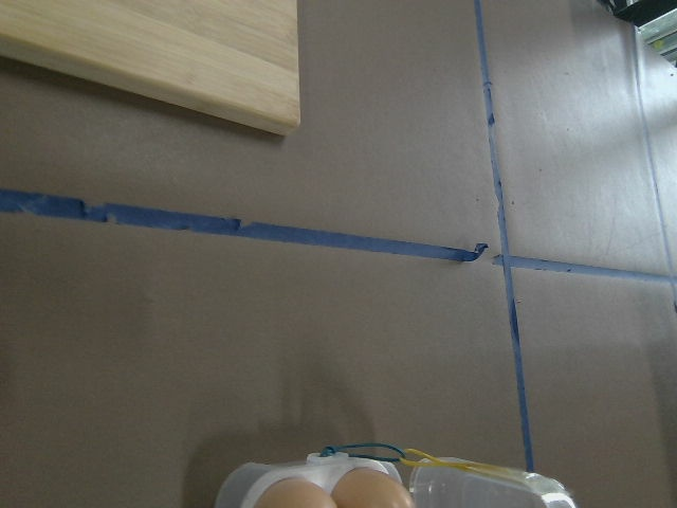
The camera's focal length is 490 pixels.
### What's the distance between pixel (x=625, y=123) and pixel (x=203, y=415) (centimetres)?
roughly 70.5 cm

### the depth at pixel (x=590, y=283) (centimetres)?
roughly 54.4 cm

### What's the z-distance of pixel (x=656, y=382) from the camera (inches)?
roughly 23.9 in

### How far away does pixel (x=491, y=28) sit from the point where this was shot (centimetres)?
roughly 50.9 cm

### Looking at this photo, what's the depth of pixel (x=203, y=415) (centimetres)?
roughly 25.5 cm

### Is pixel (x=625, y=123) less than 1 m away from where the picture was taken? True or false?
true

